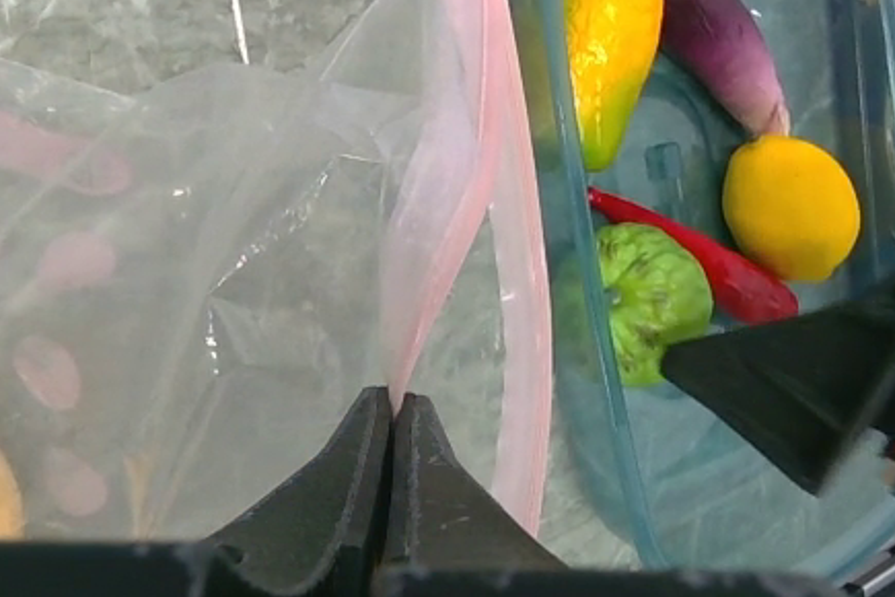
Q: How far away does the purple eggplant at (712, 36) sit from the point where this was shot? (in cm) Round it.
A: around 41 cm
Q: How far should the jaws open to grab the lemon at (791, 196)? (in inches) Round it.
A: around 3 in
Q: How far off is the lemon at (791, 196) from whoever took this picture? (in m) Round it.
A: around 0.43 m
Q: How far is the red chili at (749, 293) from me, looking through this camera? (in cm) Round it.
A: around 43 cm
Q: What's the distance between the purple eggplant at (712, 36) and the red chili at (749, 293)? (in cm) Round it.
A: around 14 cm
